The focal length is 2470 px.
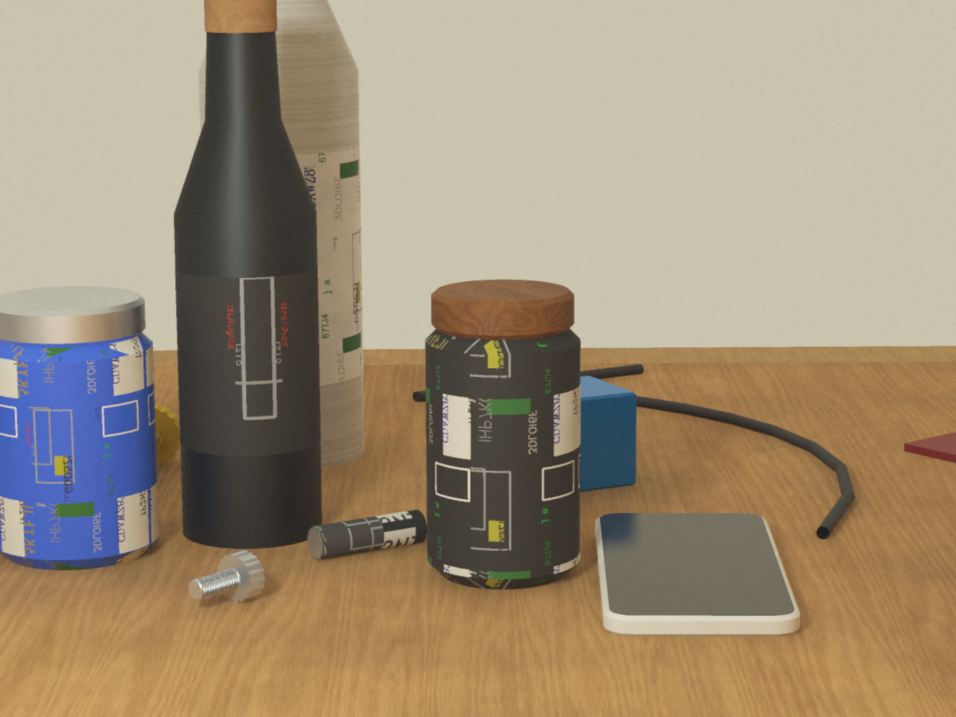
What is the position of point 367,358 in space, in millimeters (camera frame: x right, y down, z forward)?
(-249, -1, 5571)

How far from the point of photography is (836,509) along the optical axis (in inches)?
42.23

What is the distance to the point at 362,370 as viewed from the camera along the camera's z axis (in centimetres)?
119.6

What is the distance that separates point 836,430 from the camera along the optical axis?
1248mm

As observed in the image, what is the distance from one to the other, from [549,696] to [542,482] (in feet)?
0.44

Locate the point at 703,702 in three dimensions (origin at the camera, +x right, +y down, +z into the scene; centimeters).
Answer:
(7.7, 11.7, 84.3)

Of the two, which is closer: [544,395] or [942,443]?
[544,395]

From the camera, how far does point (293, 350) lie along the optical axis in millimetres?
1028

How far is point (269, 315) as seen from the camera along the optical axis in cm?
101.9

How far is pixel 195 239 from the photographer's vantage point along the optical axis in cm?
101.7

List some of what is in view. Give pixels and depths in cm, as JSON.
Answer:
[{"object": "phone", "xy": [692, 576], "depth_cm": 96.3}, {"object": "bolt", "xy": [232, 578], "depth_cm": 95.4}]

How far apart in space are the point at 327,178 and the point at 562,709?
0.39m

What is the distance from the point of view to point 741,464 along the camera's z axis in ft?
3.87

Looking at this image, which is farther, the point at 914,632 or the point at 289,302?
the point at 289,302

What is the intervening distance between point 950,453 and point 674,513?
0.619 ft

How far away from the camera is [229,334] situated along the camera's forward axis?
1019 millimetres

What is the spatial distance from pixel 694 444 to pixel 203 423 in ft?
0.96

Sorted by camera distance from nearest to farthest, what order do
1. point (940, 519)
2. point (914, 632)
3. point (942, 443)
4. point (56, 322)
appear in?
point (914, 632), point (56, 322), point (940, 519), point (942, 443)
